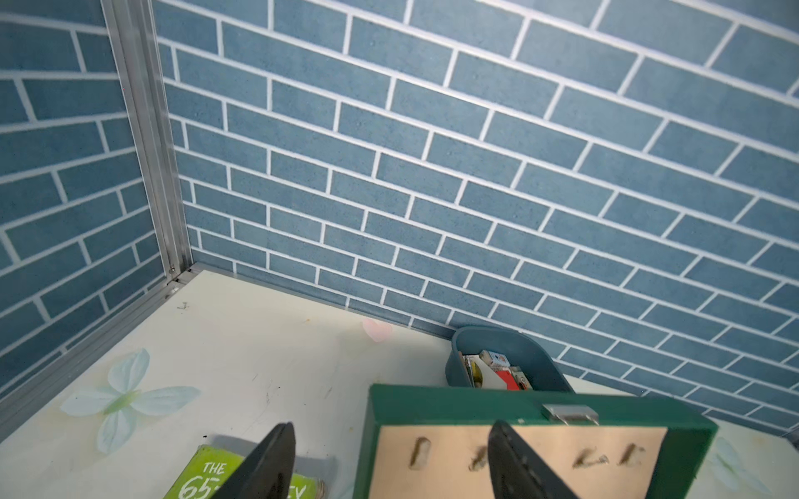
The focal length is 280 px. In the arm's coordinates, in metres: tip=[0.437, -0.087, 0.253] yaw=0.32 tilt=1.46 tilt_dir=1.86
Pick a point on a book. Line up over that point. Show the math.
Book: pixel (214, 463)
Going straight down, the gripper lands: below the image
Offset right in the image ≈ -0.104 m
Offset up in the image ≈ 0.070 m
Image right, in the arm's axes = (cos(yaw), sin(yaw)) = (cos(0.32), sin(0.32)) = (0.949, 0.315)
Image up, in the arm's axes = (-sin(yaw), cos(yaw)) = (-0.315, 0.949)
Move = offset right × image right + offset up × image up = -0.104 × (0.949, 0.315) + 0.070 × (-0.315, 0.949) = (-0.121, 0.034) m
Goal = tip + move = (0.437, -0.087) + (-0.121, 0.034) = (0.316, -0.053) m
Length of the move = √((-0.121)² + 0.034²) = 0.126 m
Lined up already (within 0.02 m)? 0.126 ≥ 0.02, so no
